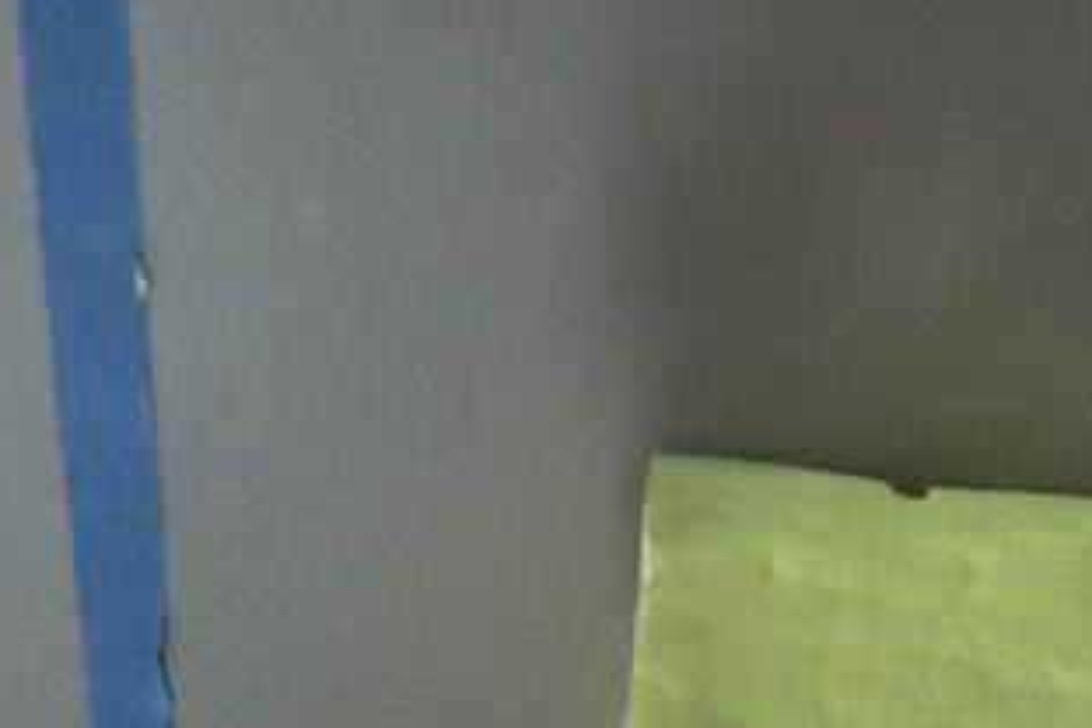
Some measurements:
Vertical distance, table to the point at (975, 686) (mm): 32
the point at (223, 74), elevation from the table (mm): 0
